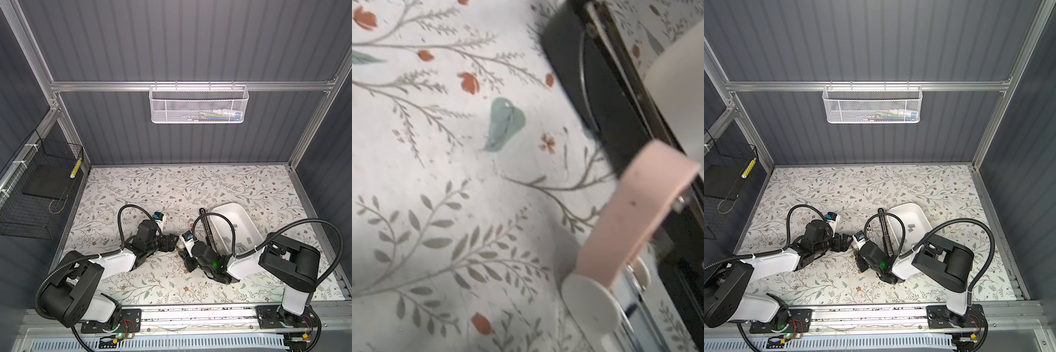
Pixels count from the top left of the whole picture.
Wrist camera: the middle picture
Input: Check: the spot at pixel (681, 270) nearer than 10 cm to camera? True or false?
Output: false
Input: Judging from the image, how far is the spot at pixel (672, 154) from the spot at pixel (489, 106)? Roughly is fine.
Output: Approximately 9 cm.
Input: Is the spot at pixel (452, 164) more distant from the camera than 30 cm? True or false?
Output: false
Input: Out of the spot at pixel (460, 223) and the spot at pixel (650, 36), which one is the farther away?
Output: It would be the spot at pixel (650, 36).
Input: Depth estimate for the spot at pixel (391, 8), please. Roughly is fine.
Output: 17 cm or so.
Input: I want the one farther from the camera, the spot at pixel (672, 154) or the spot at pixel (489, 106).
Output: The spot at pixel (489, 106).
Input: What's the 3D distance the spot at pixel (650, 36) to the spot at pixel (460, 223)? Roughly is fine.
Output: I'd say 20 cm.
